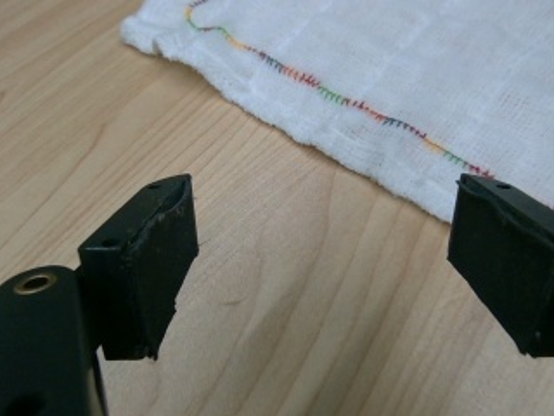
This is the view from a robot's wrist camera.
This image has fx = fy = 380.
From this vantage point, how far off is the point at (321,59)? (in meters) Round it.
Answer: 0.19 m
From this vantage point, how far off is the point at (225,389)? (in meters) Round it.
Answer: 0.12 m
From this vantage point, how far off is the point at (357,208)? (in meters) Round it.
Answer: 0.15 m
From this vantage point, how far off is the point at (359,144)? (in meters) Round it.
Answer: 0.16 m
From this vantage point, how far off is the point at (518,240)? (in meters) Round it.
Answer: 0.07 m
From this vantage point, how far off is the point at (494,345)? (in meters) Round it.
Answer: 0.12 m
